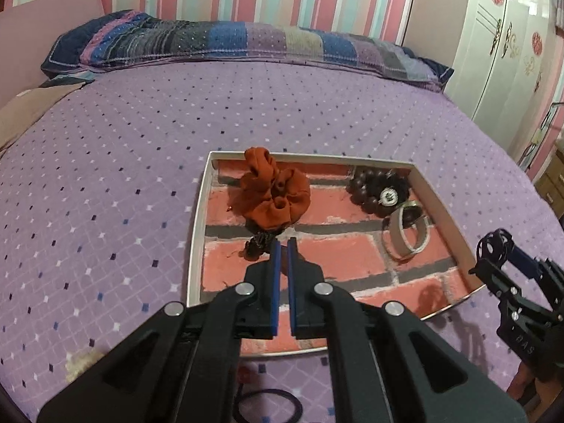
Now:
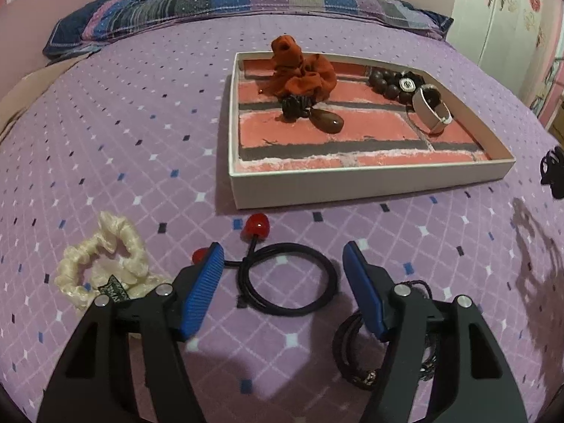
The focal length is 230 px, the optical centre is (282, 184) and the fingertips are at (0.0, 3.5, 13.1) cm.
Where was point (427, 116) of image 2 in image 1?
[399, 242]
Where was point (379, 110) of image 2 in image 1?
[352, 233]
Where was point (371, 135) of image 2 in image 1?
[333, 275]
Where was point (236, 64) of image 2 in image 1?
[210, 164]
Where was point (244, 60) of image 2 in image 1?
[217, 159]
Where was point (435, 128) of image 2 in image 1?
[406, 256]
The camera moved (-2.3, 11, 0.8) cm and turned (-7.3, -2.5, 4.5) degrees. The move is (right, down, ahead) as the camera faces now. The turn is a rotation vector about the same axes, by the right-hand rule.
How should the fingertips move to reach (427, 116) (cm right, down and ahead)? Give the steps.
Same point in image 1: (399, 242)
Lens distortion: too large to triangulate
Estimated depth ~ 22.6 cm
Right of the camera ~ 17.3 cm
Down from the camera ~ -8.0 cm
From the fingertips = (right, down, depth) - fingertips = (17.3, -8.0, 22.6) - (0.0, 3.5, 13.1) = (17.3, -11.5, 9.5) cm
Between the fingers? no
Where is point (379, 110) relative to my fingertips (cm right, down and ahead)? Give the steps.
Same point in image 1: (352, 233)
Lens distortion: too large to triangulate
Estimated depth ~ 25.7 cm
Right of the camera ~ 12.2 cm
Down from the camera ~ -9.2 cm
From the fingertips = (right, down, depth) - fingertips = (12.2, -9.2, 25.7) - (0.0, 3.5, 13.1) = (12.2, -12.7, 12.6) cm
Between the fingers? no
